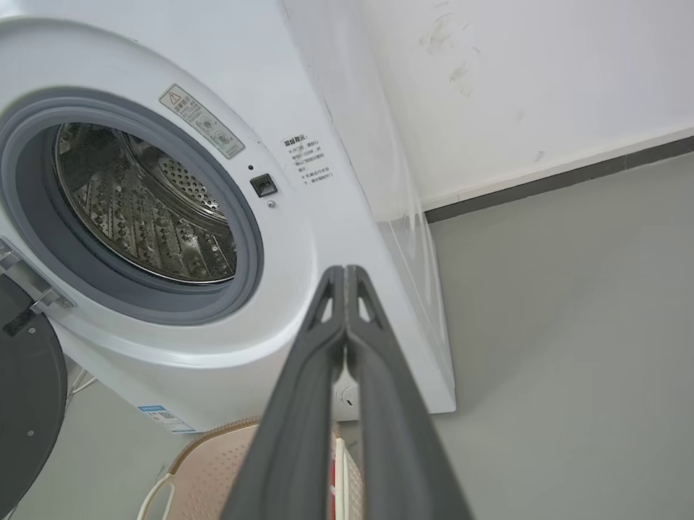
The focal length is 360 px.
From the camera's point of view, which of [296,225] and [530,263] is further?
[530,263]

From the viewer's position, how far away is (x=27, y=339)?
48.5cm

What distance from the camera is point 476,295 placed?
2.545 feet

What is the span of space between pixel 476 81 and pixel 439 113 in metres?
0.102

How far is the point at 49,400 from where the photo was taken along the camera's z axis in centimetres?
51.0

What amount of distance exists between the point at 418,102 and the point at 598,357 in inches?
25.15

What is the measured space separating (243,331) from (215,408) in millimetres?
233

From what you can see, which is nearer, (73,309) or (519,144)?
(73,309)

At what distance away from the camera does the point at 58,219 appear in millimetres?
491

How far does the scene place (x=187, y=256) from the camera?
782mm

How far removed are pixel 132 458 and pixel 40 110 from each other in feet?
2.566

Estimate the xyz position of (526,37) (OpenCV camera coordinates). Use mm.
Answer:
(374, -465, 736)

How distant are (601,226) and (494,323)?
339 mm

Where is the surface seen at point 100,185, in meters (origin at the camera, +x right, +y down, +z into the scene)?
(-0.477, -0.145, 0.672)

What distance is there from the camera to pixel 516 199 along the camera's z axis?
3.166 ft

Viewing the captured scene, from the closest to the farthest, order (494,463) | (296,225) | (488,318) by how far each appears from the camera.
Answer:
(296,225)
(494,463)
(488,318)

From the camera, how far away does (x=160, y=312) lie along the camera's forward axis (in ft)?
1.731

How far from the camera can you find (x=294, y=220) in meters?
0.389

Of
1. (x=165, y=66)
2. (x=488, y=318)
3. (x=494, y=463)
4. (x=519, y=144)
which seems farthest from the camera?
(x=519, y=144)

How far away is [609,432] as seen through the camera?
0.490m

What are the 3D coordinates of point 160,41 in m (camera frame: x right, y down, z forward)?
(-0.148, -0.174, 0.274)

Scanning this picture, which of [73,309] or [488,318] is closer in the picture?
[73,309]

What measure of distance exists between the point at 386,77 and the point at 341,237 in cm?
59.8
